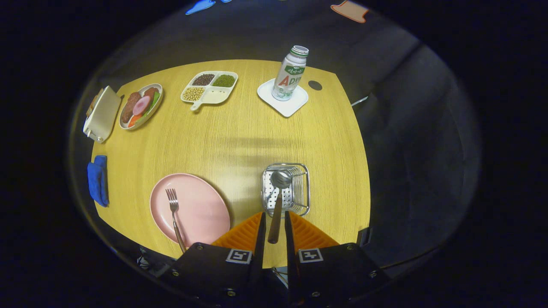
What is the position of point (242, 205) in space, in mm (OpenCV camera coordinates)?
(-76, 114, 286)

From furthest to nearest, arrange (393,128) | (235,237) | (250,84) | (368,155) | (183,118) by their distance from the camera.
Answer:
1. (368,155)
2. (393,128)
3. (250,84)
4. (183,118)
5. (235,237)

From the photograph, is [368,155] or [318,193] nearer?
[318,193]

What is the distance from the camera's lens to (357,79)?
474 millimetres

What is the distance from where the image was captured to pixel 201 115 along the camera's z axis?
32.3 cm

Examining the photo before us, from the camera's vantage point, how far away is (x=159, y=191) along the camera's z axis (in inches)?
9.13

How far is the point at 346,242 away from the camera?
1.009ft

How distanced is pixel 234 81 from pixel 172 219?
467 mm

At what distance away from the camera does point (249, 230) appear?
0.341ft

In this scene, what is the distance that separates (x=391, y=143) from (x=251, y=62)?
2.366 ft

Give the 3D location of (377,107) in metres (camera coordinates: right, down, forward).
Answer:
(0.482, -0.289, 0.498)

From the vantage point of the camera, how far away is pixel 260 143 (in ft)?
1.094

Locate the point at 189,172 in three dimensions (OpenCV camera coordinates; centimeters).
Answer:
(-20.2, 3.4, 27.9)

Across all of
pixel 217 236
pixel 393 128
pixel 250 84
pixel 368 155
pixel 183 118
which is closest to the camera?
pixel 217 236

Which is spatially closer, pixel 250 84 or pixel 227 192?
pixel 227 192

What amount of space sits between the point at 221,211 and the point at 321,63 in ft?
2.273

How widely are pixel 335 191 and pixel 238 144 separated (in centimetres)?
28.1

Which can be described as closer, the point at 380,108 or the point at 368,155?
the point at 380,108

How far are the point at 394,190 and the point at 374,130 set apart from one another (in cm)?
33.9

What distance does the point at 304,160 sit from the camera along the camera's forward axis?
1.129 feet

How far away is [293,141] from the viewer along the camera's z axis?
351 mm

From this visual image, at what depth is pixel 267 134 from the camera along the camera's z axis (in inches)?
13.53

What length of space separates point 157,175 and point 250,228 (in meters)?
0.313
